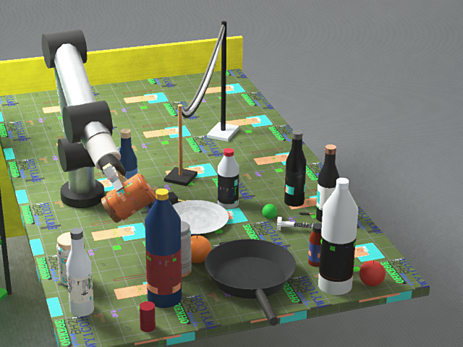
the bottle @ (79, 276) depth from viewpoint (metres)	2.46
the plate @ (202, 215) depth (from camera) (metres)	2.94
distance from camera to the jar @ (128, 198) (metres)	2.51
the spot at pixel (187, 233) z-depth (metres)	2.61
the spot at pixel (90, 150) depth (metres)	2.60
